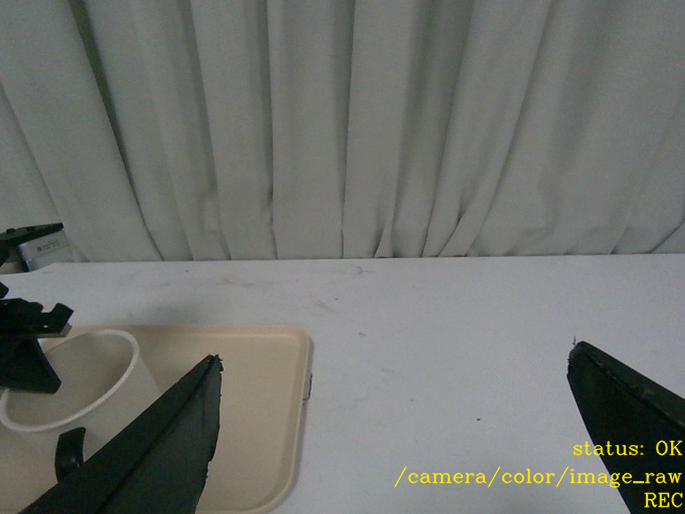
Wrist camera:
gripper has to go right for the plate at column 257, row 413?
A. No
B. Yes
A. No
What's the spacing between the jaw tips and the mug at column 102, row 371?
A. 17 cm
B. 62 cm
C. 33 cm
C. 33 cm
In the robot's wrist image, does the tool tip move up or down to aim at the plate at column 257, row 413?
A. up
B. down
B. down
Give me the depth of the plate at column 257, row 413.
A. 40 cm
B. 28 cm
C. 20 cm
A. 40 cm
